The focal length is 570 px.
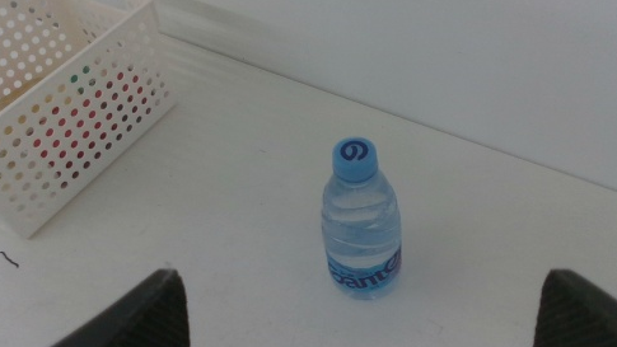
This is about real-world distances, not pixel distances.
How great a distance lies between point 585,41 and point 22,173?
1.656ft

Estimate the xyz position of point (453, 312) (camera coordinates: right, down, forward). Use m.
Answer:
(0.123, 0.118, 0.488)

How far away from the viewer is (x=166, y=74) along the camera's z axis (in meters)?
0.664

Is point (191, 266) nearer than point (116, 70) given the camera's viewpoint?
Yes

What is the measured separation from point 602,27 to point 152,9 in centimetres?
42.5

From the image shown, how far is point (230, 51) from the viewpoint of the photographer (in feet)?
2.419

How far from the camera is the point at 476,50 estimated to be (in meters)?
0.528

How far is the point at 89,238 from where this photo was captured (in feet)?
1.894

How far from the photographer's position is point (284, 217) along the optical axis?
22.47 inches

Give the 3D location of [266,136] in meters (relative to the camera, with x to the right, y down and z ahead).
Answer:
(-0.047, -0.042, 0.649)

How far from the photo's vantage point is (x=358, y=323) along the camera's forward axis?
49.0 centimetres

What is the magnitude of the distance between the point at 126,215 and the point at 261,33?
0.854ft

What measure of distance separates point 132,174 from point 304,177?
7.42 inches

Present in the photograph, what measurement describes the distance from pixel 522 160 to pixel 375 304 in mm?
224

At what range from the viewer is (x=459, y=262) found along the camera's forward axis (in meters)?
0.518

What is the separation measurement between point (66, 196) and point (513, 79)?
459 mm

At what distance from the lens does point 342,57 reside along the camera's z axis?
63.2cm

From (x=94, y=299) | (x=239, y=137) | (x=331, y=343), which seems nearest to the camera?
(x=331, y=343)

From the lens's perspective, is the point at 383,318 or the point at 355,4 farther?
the point at 355,4

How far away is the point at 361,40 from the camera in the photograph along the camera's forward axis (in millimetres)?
597

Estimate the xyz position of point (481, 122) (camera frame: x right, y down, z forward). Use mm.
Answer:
(178, -52, 588)

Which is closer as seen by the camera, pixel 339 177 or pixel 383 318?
pixel 339 177

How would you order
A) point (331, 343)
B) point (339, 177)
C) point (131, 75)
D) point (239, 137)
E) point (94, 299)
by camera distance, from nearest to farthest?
1. point (339, 177)
2. point (331, 343)
3. point (94, 299)
4. point (131, 75)
5. point (239, 137)
